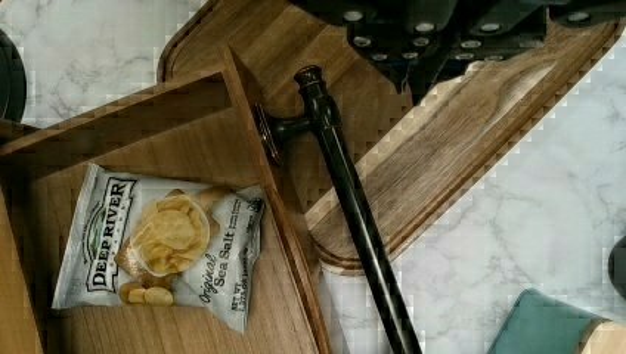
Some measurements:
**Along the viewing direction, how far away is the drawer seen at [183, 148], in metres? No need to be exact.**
0.44 m

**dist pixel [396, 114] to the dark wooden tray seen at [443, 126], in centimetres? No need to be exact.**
5 cm

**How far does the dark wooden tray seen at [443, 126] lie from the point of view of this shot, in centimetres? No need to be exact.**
43 cm

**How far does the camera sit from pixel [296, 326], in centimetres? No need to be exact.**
41 cm

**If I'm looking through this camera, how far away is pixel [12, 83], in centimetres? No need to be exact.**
48 cm

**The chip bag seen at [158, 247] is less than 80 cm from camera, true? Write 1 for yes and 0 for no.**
1

